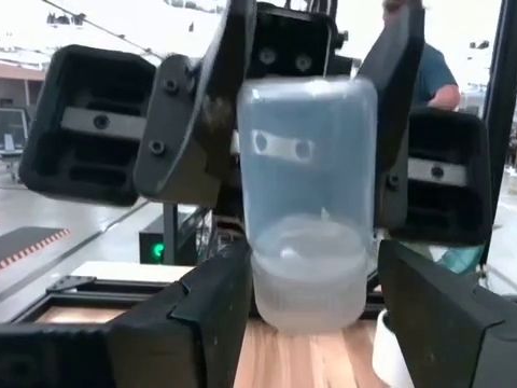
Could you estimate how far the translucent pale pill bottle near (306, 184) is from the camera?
3.5 inches
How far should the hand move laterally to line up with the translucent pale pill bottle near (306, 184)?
0.2 inches to the left
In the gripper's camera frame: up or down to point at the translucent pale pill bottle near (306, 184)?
up
